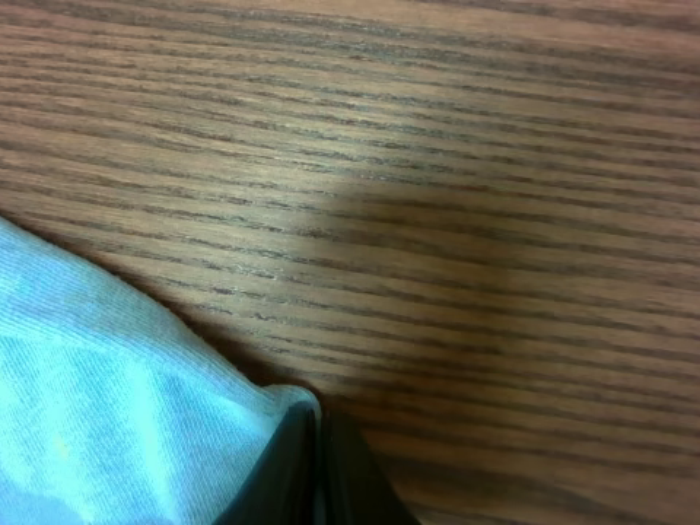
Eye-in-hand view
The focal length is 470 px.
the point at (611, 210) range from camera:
9.4 cm
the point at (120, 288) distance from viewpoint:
9.5 cm
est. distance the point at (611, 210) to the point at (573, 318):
2.2 cm
